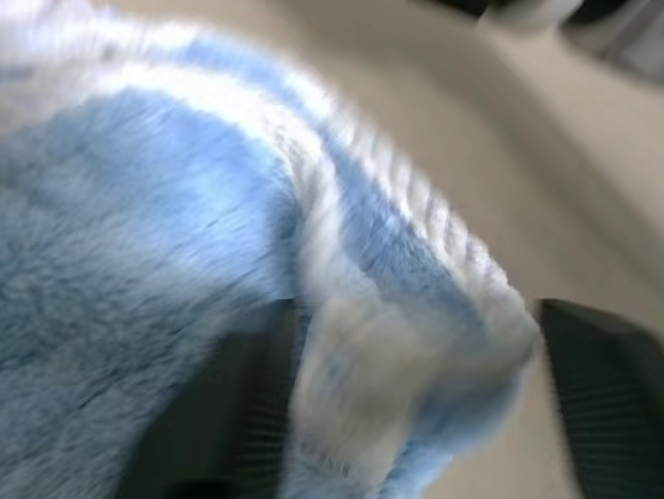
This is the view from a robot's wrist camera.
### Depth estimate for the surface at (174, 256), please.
Estimated at 3.9 in.

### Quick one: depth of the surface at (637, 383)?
Roughly 2.8 in.

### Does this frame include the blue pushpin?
no

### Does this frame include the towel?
yes

